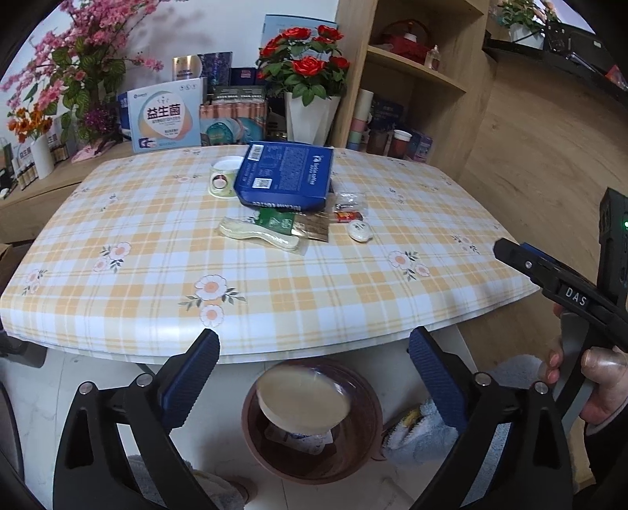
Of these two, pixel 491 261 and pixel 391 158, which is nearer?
pixel 491 261

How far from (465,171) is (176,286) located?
1030 mm

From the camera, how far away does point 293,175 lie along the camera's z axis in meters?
0.37

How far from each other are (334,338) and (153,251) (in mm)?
268

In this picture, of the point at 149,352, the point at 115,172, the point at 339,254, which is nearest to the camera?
the point at 149,352

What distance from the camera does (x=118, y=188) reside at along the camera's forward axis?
39.4 cm

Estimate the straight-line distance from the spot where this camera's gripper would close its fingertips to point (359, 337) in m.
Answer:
0.15

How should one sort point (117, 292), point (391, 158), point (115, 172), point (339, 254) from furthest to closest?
point (391, 158), point (115, 172), point (339, 254), point (117, 292)

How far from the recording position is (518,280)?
0.38 metres

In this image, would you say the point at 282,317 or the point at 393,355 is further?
the point at 393,355

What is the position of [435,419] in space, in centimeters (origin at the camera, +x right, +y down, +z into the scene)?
(24.3, 31.2, 35.3)

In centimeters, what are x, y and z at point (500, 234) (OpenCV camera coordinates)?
(51.3, -7.3, 50.9)

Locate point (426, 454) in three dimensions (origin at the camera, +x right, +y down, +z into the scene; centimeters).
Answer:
(22.2, 37.7, 31.7)

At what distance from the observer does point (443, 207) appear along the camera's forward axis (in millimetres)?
532

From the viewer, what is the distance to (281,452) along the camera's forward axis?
0.45 metres

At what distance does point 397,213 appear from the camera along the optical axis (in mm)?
456

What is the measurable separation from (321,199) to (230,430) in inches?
24.70

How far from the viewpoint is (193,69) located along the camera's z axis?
1.824 ft

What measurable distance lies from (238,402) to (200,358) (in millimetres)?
637

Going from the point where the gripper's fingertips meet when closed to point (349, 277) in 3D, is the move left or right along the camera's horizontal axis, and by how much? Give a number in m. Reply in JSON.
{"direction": "right", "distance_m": 0.049}

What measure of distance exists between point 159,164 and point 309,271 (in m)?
0.49

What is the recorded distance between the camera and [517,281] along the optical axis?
1.255ft

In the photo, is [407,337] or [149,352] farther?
[407,337]

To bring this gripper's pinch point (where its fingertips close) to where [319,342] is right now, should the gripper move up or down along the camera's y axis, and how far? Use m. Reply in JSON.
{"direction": "down", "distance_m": 0.054}

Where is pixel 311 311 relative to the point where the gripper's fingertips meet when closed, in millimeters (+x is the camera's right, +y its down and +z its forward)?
(0, 22, 134)

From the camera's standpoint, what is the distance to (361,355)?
75.0 cm

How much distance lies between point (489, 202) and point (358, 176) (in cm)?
56.1
